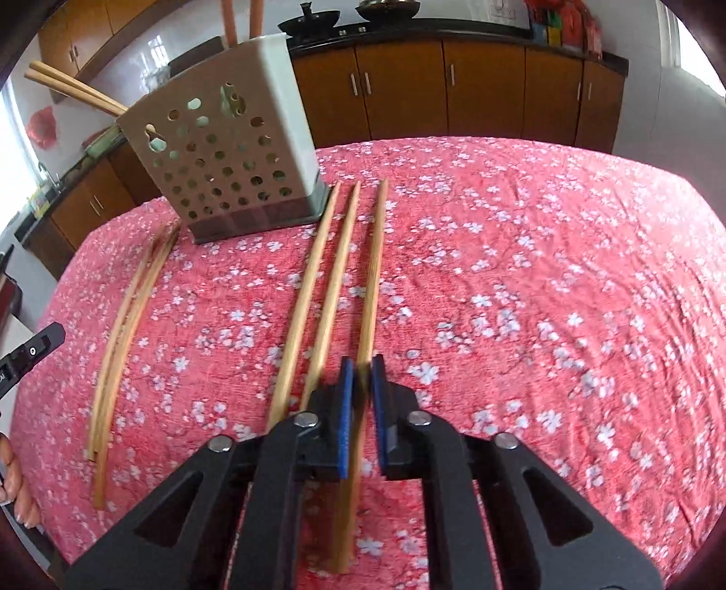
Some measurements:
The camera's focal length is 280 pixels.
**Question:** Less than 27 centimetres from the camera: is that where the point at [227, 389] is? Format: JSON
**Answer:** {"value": true}

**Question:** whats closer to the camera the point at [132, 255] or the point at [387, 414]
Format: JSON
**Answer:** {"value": "point at [387, 414]"}

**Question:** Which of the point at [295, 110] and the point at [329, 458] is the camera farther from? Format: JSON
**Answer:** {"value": "point at [295, 110]"}

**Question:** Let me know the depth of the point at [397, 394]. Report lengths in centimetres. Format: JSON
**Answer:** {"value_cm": 9.0}

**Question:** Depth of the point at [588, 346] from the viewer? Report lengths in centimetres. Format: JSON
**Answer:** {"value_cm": 11.3}

